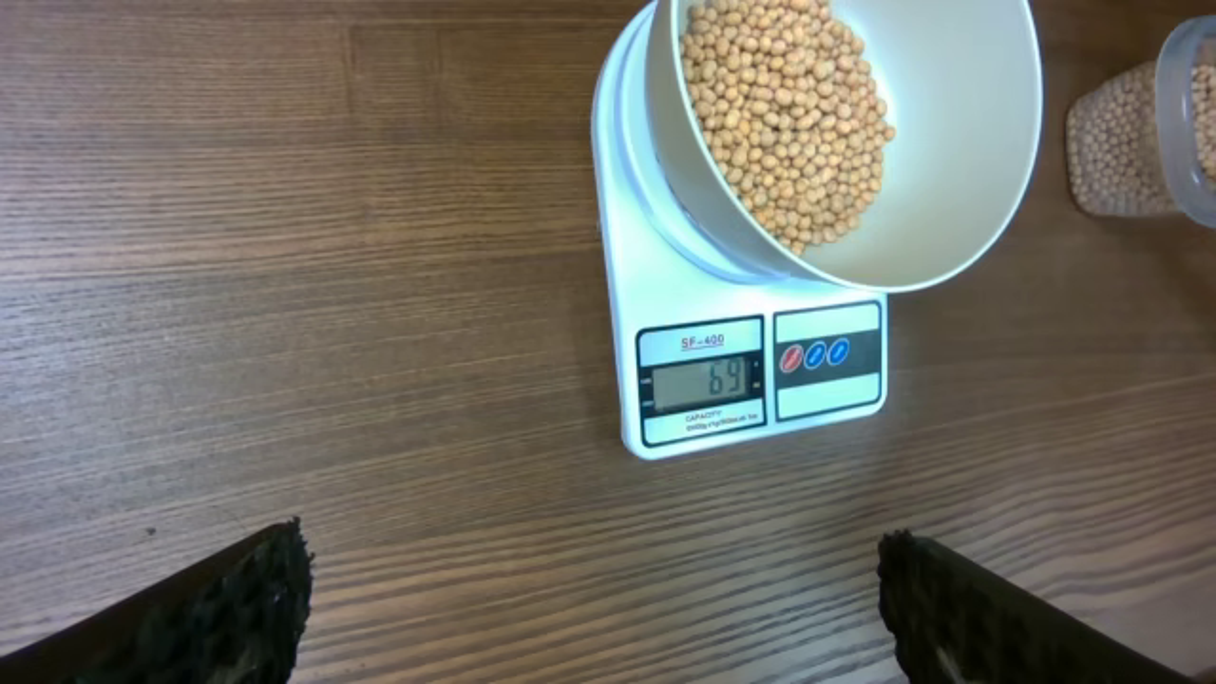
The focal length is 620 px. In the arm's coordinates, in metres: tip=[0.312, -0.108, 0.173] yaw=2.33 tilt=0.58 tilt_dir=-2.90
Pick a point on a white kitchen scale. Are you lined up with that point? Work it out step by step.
White kitchen scale: pixel (749, 342)
Where the gripper would land: (473, 436)
Error right in the picture ~ 0.127 m
Error up in the picture ~ 0.044 m
Picture right, in the arm's axes = (cos(yaw), sin(yaw)) = (cos(2.33), sin(2.33)) = (-0.688, 0.725)
Picture up, in the arm's axes = (-sin(yaw), cos(yaw)) = (-0.725, -0.688)
Move = error right * picture right + error up * picture up = 0.127 * (-0.688, 0.725) + 0.044 * (-0.725, -0.688) = (-0.119, 0.062) m
Goal = tip + move = (0.312, -0.108) + (-0.119, 0.062) = (0.193, -0.046) m
Length of the move = sqrt((-0.119)**2 + 0.062**2) = 0.134 m
Lined up (within 0.02 m)? 0.134 >= 0.02, so no
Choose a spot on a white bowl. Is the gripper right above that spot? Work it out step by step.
White bowl: pixel (952, 48)
Where the gripper would land: (473, 436)
Error right in the picture ~ 0.195 m
Error up in the picture ~ 0.172 m
Picture right, in the arm's axes = (cos(yaw), sin(yaw)) = (cos(2.33), sin(2.33)) = (-0.688, 0.725)
Picture up, in the arm's axes = (-sin(yaw), cos(yaw)) = (-0.725, -0.688)
Move = error right * picture right + error up * picture up = 0.195 * (-0.688, 0.725) + 0.172 * (-0.725, -0.688) = (-0.259, 0.023) m
Goal = tip + move = (0.312, -0.108) + (-0.259, 0.023) = (0.053, -0.085) m
Length of the move = sqrt((-0.259)**2 + 0.023**2) = 0.260 m
Lined up (within 0.02 m)? 0.260 >= 0.02, so no
